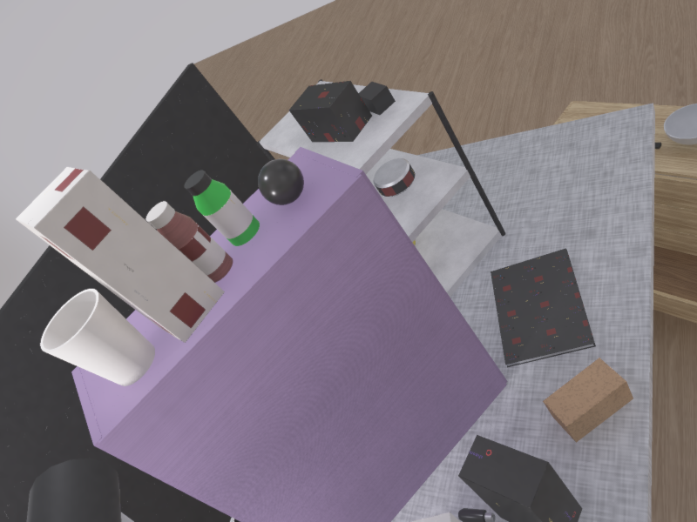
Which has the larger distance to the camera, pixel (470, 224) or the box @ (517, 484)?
pixel (470, 224)

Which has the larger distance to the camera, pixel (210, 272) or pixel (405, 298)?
pixel (405, 298)

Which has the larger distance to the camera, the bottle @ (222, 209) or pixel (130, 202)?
pixel (130, 202)

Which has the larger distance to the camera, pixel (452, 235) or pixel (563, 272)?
pixel (452, 235)

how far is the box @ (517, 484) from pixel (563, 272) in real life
0.483 m

